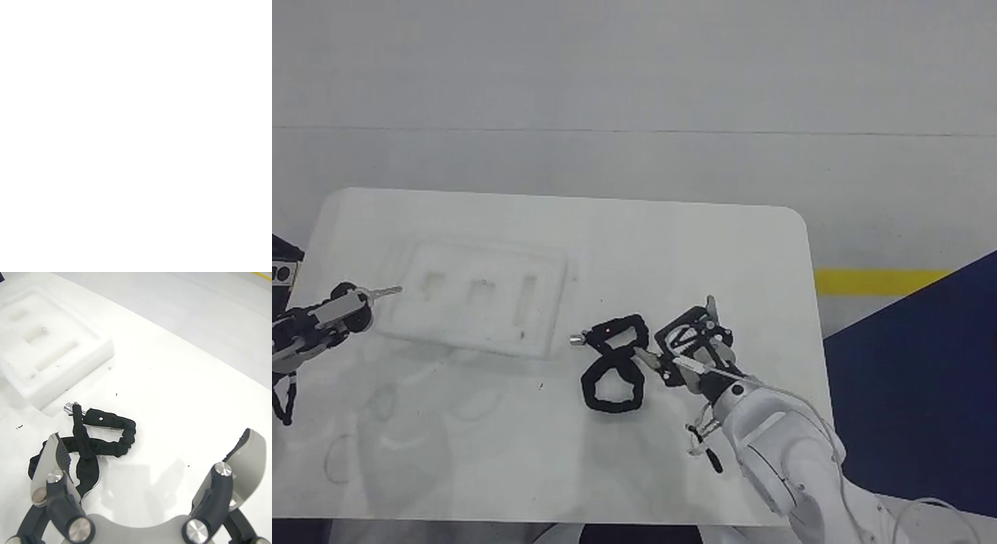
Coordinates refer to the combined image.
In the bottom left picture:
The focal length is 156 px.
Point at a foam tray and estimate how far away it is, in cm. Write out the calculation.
Position in the image: (94, 344)
Opposite edges: (0, 369), (75, 313)
Apparent span = √((75 - 0)² + (369 - 313)²) = 94 px
Real span ≈ 19.4 cm
Distance from the camera = focal length · real span / apparent span = 156 · 19.4 / 94 = 32.2 cm
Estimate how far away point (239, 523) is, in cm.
8.0
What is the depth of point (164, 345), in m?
0.369
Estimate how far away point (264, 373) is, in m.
1.101
